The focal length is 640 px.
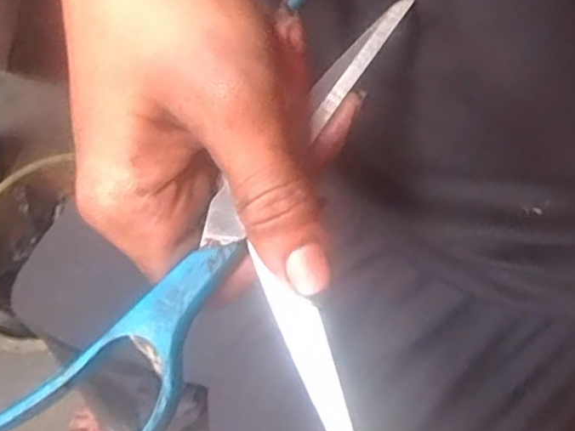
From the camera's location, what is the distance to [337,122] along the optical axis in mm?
212

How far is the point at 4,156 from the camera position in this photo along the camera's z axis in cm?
130.6

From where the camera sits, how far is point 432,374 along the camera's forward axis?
335 millimetres

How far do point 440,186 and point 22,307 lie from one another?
1.536 feet

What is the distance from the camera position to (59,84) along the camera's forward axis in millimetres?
1419

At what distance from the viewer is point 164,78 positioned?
174 millimetres

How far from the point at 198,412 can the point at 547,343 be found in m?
0.665

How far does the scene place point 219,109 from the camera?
0.172 metres

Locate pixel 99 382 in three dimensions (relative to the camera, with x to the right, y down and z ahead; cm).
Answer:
(-20.8, 18.1, 79.5)

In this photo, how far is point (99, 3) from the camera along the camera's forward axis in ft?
0.584

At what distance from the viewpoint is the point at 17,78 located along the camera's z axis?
4.557 feet

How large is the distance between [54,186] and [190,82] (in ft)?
3.507

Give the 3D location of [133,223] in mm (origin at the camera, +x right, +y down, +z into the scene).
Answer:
(-43, 0, 191)

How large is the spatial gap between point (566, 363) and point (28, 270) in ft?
1.581

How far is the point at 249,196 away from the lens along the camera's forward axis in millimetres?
184

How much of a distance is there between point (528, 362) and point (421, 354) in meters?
0.054

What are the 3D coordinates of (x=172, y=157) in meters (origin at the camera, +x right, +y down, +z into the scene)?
(-0.032, -0.018, 0.190)
